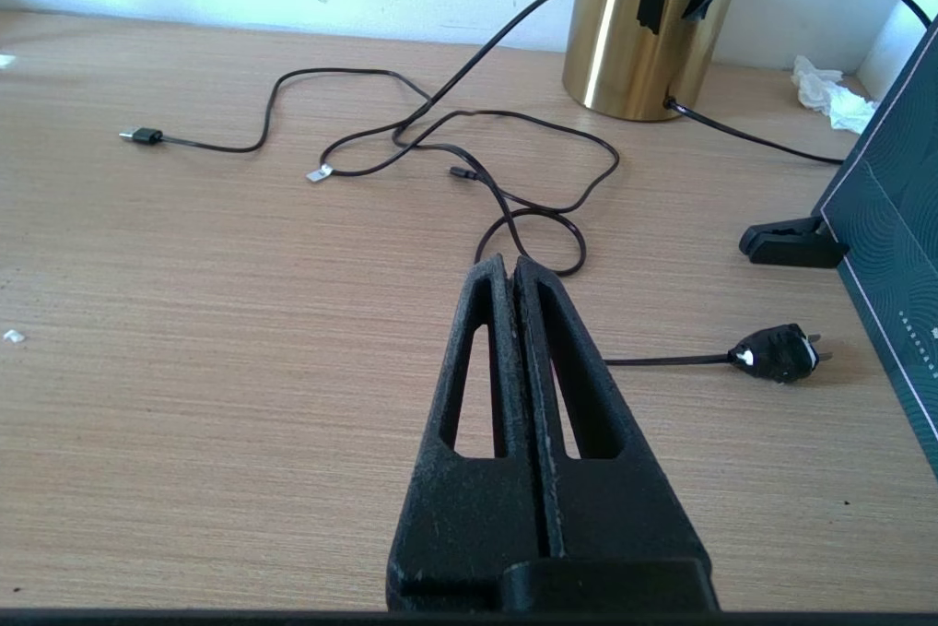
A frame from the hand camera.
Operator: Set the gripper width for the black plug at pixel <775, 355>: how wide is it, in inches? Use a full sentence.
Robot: The width of the black plug at pixel <775, 355> is 1.6 inches.
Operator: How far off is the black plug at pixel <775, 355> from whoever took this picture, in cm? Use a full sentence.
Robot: The black plug at pixel <775, 355> lies at roughly 31.9 centimetres from the camera.
